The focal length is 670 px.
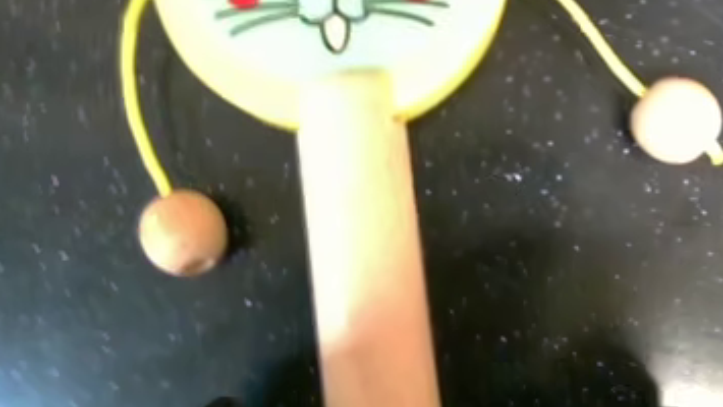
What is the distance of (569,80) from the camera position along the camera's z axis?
0.300 feet

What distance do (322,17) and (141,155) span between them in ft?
0.122

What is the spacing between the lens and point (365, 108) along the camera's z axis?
0.263 ft

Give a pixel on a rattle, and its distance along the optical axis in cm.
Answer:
(353, 226), 8.0 cm

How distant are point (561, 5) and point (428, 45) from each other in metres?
0.025

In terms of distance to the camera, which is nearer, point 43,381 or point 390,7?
point 390,7

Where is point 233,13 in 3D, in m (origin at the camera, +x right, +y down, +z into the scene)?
(-0.015, -0.023, 0.083)

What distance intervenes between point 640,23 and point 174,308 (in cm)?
7.9

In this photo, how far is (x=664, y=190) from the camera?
3.52 inches

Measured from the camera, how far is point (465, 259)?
0.305ft

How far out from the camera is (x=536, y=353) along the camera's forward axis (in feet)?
0.299

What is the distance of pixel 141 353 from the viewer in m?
0.101

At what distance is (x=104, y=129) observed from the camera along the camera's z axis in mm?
103

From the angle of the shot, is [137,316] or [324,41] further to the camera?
[137,316]

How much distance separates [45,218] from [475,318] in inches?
2.55

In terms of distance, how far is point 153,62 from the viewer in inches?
4.01

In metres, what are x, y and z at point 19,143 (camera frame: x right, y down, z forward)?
(-0.050, -0.009, 0.105)
